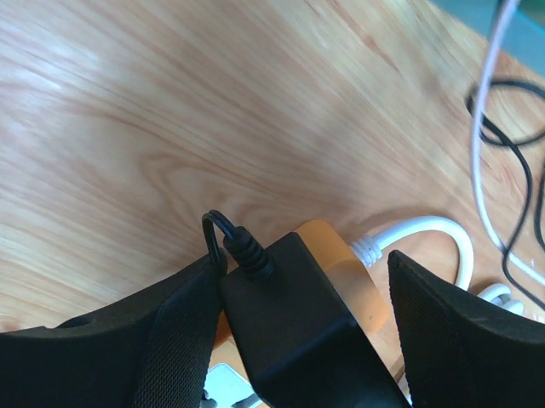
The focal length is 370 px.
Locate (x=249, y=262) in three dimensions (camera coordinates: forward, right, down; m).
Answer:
(0.112, -0.007, 0.018)

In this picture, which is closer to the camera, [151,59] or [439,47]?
[151,59]

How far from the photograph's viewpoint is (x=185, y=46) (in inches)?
4.61

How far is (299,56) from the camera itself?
12.8 centimetres

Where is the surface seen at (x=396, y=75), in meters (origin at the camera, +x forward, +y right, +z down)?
(0.142, 0.049, -0.051)

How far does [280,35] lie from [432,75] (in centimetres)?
6.7

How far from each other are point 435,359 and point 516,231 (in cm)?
16.3

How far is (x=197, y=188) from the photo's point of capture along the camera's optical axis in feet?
0.453

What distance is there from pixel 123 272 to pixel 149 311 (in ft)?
0.215

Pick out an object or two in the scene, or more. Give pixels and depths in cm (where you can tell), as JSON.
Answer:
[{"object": "orange socket", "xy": [351, 276], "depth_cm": 12.7}, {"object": "white cable", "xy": [429, 228]}, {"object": "black plug", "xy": [297, 331], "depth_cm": 9.4}]

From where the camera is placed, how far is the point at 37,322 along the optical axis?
142 millimetres

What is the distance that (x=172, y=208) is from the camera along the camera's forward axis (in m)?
0.138

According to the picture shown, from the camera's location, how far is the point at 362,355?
3.66 inches

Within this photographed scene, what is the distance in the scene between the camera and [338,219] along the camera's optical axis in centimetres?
16.3

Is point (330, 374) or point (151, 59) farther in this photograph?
point (151, 59)

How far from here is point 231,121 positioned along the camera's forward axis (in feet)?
0.430

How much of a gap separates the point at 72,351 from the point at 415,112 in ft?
0.476

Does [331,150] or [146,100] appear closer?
[146,100]
